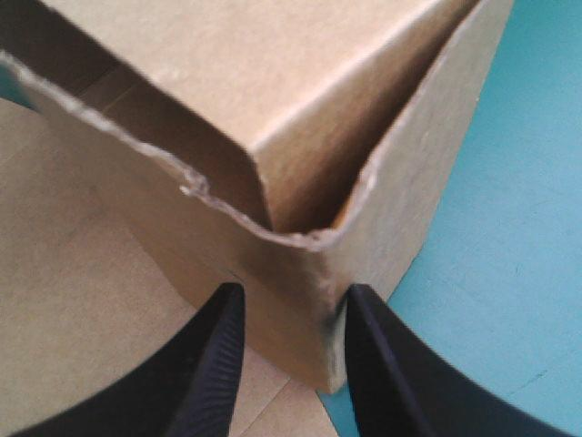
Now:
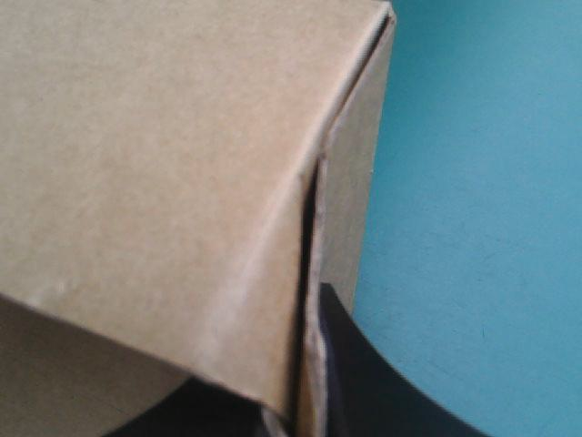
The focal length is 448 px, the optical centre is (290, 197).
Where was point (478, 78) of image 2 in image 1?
[553, 30]
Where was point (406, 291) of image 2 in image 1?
[436, 218]
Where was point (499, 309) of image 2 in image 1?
[525, 247]
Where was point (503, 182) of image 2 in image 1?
[556, 133]
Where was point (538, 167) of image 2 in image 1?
out of view
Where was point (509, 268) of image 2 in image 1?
[543, 212]
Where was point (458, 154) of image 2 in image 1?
[516, 100]
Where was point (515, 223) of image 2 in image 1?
[559, 172]
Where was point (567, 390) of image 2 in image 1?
[576, 329]
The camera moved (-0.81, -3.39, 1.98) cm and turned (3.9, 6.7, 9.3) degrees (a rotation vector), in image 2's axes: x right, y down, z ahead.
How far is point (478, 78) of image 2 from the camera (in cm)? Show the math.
Match in image 1: (553, 30)
Lens distortion: small
Without the rotation = (553, 30) rotated by (-3.9, -6.7, -9.3) degrees = (457, 39)
Disparity in y = 39 − 78 = -39 px
Pixels from centre = 39 − 197 = -158 px
Depth = (focal length × move down − pixels from centre × move ahead) / disparity = (448 × (-3.39) − (-158) × 1.98) / (-39) = (-1518.72 − (-312.84)) / (-39) = -1205.88 / (-39) = 30.9 cm
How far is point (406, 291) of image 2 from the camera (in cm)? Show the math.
Match in image 1: (436, 218)
Lens distortion: small
Without the rotation = (436, 218) rotated by (-3.9, -6.7, -9.3) degrees = (384, 228)
Disparity in y = 228 − 291 = -63 px
Pixels from centre = 228 − 197 = 31 px
Depth = (focal length × move down − pixels from centre × move ahead) / disparity = (448 × (-3.39) − 31 × 1.98) / (-63) = (-1518.72 − 61.38) / (-63) = -1580.1 / (-63) = 25.1 cm
